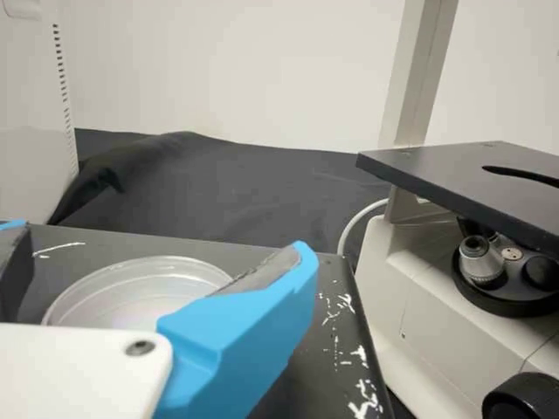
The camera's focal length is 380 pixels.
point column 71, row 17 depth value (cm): 99.3
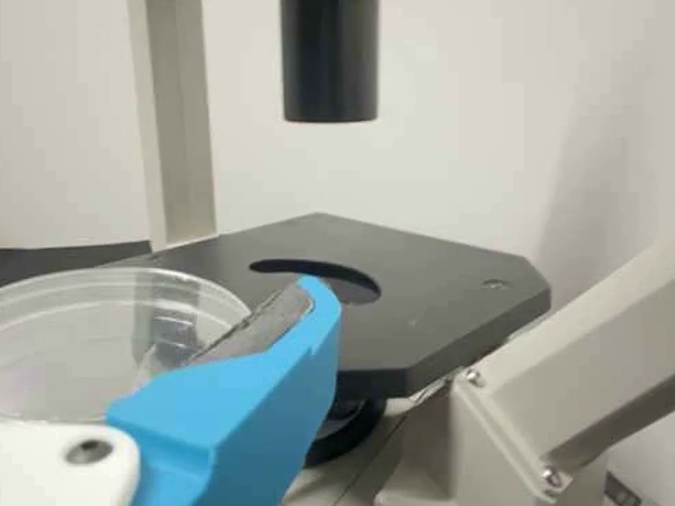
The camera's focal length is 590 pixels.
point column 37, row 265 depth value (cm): 91.7
